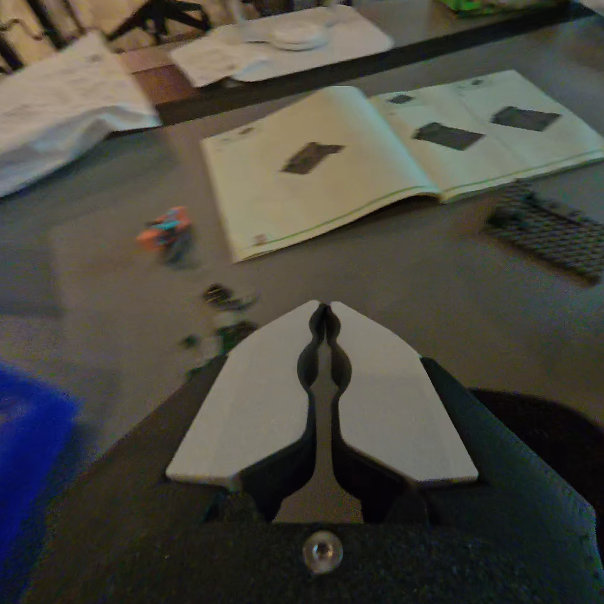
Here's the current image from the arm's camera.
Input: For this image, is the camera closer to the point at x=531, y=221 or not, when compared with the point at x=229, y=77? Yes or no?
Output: yes
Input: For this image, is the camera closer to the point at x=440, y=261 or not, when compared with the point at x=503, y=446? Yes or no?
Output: no
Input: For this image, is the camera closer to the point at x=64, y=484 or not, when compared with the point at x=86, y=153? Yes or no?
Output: yes
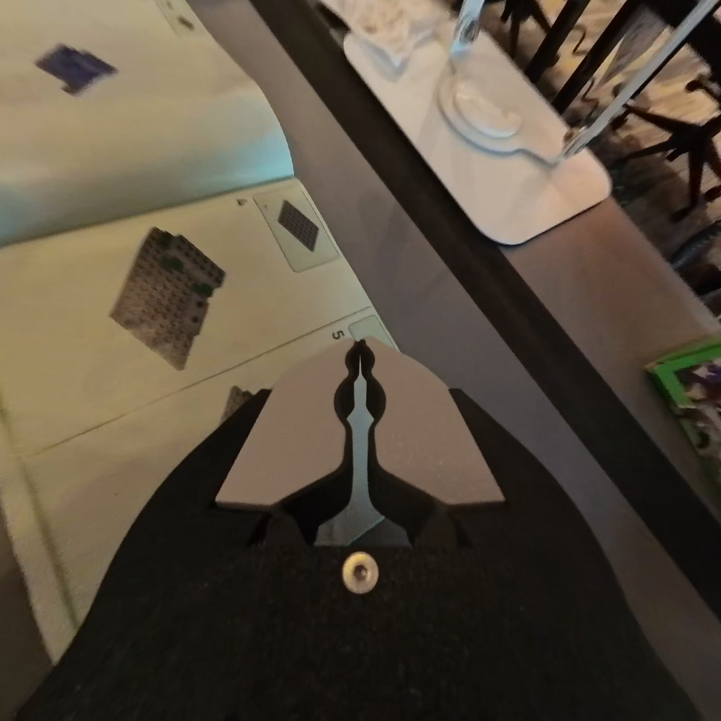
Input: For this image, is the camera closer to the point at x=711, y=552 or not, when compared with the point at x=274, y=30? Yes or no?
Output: yes
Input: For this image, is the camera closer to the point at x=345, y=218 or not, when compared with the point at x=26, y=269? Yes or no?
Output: no
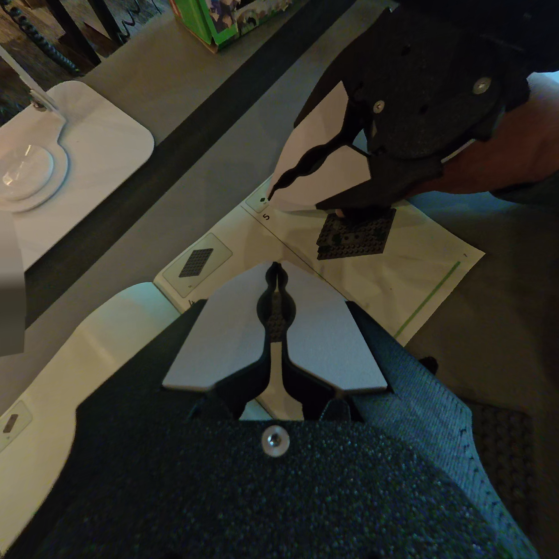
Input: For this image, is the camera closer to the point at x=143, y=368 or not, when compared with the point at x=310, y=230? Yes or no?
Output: yes
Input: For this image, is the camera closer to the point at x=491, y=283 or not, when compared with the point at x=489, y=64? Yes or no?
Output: no
